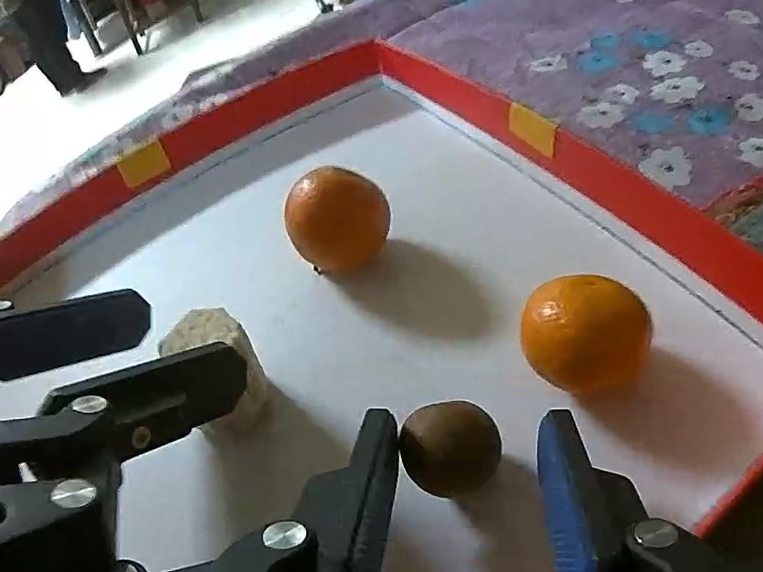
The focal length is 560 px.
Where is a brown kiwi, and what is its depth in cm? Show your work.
Position in the image: (451, 448)
Endpoints: (438, 402), (464, 495)
Apparent span = √((464 - 438)² + (495 - 402)²) = 97 px
Physical span ≈ 2.2 cm
Distance from the camera = focal length × physical span / apparent span = 560 × 2.2 / 97 = 12.7 cm
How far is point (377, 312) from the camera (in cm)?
17.7
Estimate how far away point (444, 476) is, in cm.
11.9
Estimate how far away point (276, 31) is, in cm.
221.4
